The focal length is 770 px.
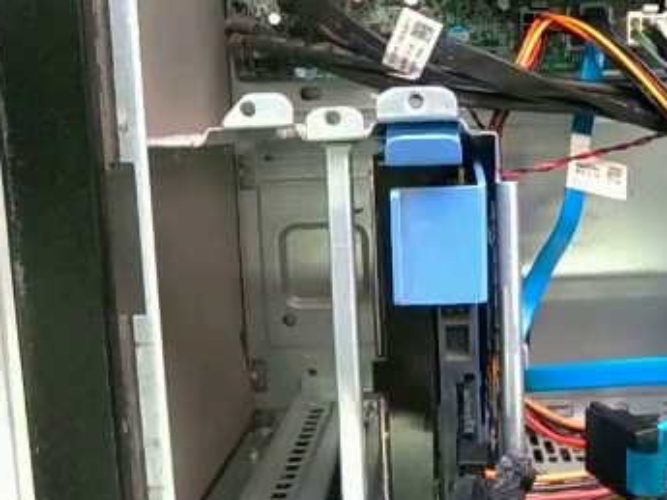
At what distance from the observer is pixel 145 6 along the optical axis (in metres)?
0.227

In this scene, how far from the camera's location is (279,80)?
0.994 feet

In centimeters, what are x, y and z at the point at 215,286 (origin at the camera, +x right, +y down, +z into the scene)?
(-4.2, 1.3, 29.1)

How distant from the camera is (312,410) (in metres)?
0.319

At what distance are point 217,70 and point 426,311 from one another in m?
0.158

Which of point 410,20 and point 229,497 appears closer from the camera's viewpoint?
point 410,20

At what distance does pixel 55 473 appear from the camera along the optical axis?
168 mm

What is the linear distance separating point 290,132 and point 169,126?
7.8 cm

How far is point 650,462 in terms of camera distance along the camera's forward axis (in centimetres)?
14.1

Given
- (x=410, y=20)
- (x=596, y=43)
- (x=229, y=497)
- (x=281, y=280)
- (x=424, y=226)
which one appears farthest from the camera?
(x=281, y=280)

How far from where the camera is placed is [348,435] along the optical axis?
0.179 metres

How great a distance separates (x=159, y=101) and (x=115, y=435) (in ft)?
0.347

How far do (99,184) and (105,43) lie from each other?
0.093 feet

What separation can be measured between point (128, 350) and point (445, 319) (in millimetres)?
68

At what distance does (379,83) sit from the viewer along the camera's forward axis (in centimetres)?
24.5

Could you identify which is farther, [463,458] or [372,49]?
[372,49]

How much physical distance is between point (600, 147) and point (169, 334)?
0.508 feet

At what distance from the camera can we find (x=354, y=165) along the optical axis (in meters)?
0.173

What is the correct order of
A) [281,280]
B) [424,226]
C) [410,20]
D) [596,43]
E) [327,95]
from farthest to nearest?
1. [281,280]
2. [327,95]
3. [596,43]
4. [410,20]
5. [424,226]

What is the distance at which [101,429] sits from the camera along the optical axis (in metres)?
0.166

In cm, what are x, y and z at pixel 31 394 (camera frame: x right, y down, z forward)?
(-6.1, 2.9, 16.6)

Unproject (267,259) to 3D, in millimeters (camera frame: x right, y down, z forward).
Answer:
(-27, 4, 332)
